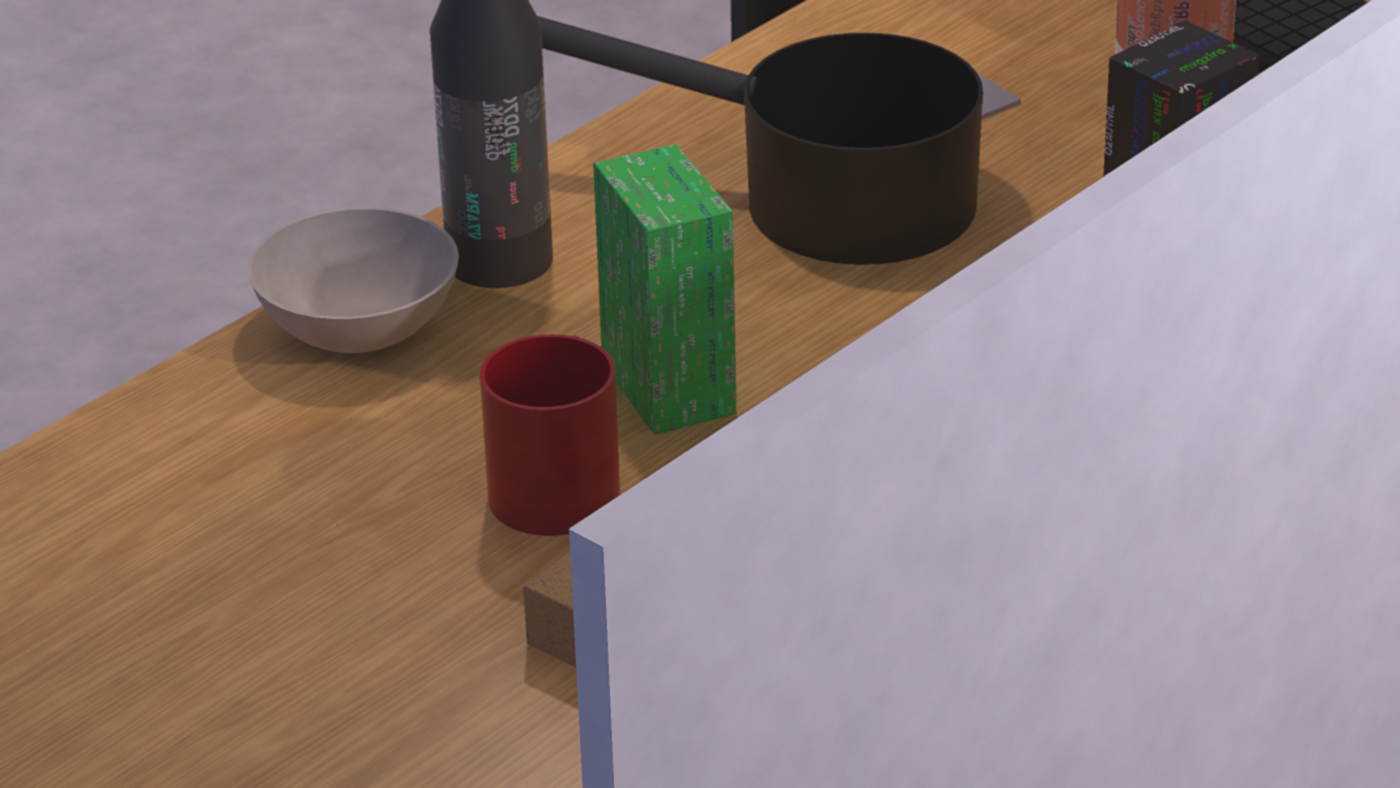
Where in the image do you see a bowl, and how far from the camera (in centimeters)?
[354,276], 249.7 centimeters

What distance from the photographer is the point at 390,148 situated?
4097 mm

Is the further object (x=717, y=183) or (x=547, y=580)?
(x=717, y=183)

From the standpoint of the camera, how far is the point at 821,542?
163.7cm

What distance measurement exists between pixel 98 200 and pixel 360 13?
19.91 inches

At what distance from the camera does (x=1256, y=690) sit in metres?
2.06

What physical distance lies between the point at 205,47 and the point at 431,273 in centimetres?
190.7

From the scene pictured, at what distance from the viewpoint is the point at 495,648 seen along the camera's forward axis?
2.17 m

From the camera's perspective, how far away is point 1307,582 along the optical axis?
2054mm

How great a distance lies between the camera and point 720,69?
2.56 meters

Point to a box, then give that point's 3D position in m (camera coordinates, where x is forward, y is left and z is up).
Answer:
(666, 287), at (2.290, 0.021, 0.068)

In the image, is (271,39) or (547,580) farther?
(271,39)

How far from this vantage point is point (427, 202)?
4.00 m

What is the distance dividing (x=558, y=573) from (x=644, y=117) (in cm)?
63.2

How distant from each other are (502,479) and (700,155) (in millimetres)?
477

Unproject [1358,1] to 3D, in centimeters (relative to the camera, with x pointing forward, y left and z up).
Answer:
(279.1, -51.5, 30.7)

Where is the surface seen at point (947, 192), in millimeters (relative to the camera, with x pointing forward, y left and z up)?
(2510, -174, 142)

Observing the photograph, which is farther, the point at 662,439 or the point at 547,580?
the point at 662,439

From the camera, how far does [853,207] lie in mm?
2491
